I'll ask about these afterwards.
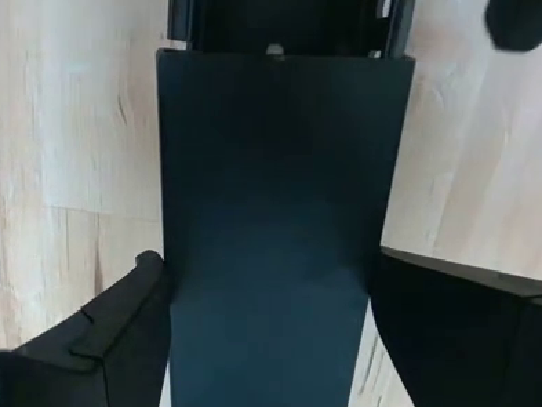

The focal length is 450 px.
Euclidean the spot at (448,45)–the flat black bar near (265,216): 81 mm
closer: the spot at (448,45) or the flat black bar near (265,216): The flat black bar near (265,216)
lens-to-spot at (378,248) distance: 103 mm
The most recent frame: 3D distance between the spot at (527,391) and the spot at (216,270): 61 mm
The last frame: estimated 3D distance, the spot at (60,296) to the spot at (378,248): 119 mm
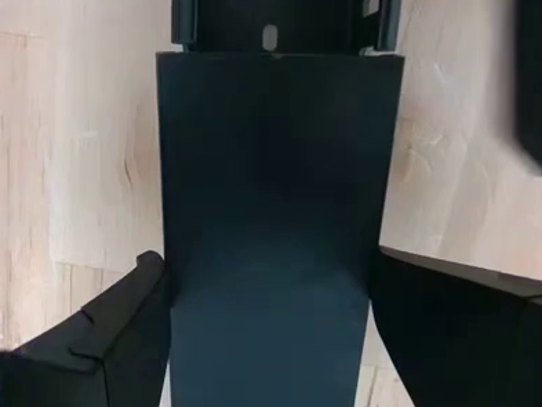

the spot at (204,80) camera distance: 87 mm
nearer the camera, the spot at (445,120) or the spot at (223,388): The spot at (223,388)
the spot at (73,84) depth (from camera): 139 mm
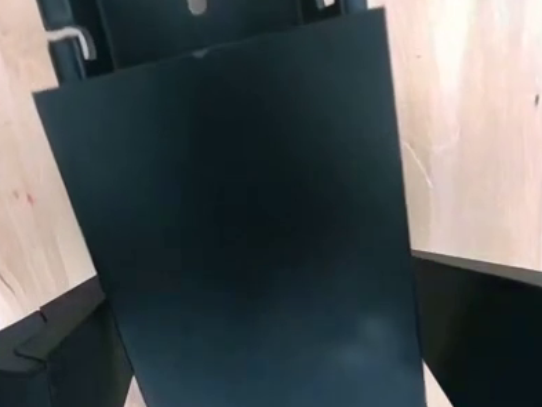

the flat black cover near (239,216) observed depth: 71 mm
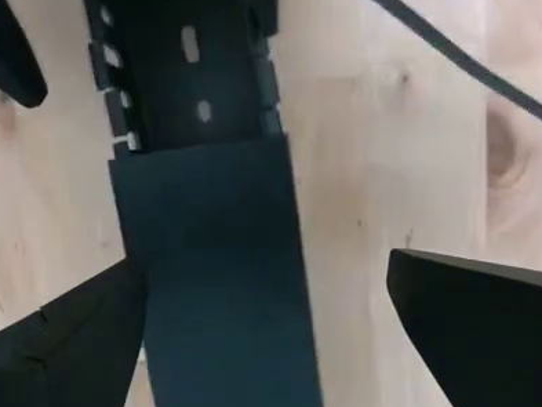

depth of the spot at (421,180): 175 mm
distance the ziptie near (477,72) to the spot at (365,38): 42 mm
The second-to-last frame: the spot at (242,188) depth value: 69 mm
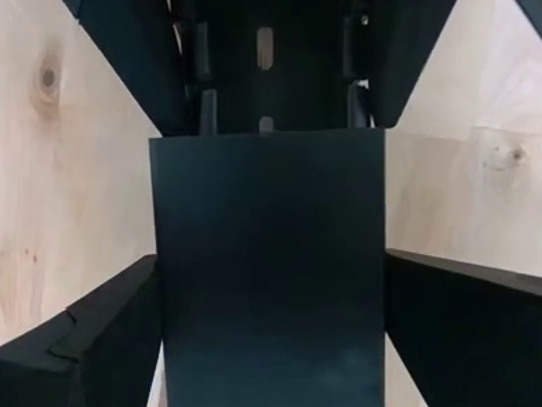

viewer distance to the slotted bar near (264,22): 100 mm
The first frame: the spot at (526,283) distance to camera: 75 mm
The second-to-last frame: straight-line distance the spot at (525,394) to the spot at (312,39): 131 mm
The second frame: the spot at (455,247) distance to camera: 159 mm
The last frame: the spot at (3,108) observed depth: 145 mm
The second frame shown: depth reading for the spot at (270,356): 113 mm
